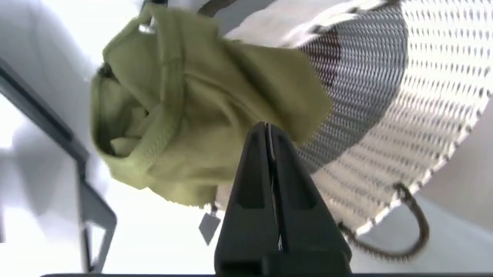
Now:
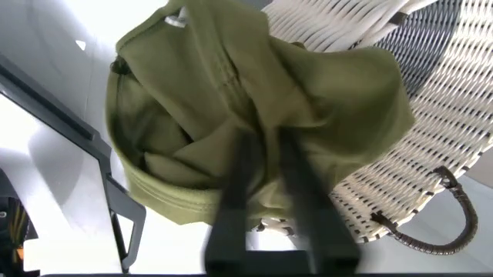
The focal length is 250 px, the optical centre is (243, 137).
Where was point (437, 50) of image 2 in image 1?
[393, 83]
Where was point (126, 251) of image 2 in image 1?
[93, 264]
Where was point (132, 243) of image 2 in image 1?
[99, 255]
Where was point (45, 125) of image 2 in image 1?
[31, 121]
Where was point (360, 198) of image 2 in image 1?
hidden
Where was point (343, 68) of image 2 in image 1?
[268, 56]
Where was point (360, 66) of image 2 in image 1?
[280, 55]
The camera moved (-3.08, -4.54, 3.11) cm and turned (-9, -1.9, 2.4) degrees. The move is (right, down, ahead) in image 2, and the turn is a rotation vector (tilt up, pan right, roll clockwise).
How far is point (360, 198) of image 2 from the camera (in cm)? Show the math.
Match in image 1: hidden, so can't triangulate
Depth ≈ 36.7 cm
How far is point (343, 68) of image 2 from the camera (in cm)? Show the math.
Match in image 1: (268, 56)
Lens distortion: small
With the camera's turn undone = (268, 56) rotated by (9, 1.9, -2.4) degrees = (274, 8)
Disparity in x = 274 − 343 = -69 px
Pixels from centre = 274 − 243 = 31 px
Depth = (focal length × move right − pixels from centre × move ahead) / disparity = (250 × (-3.08) − 31 × 3.11) / (-69) = (-770 − 96.41) / (-69) = -866.41 / (-69) = 12.6 cm
